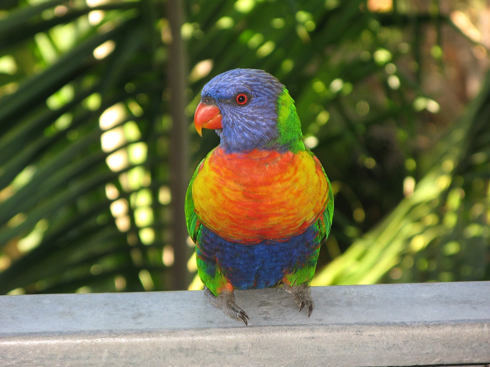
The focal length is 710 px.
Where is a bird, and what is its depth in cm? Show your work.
Pixel: (255, 194)
Opposite edges: (247, 68), (247, 323)
Size in pixels = 323 - 68 = 255 px
Physical size ≈ 16.0 cm
Distance from the camera = focal length × physical size / size in pixels = 710 × 16.0 / 255 = 44.5 cm
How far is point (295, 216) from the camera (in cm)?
43.5
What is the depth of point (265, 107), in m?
0.444
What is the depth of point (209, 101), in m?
0.454
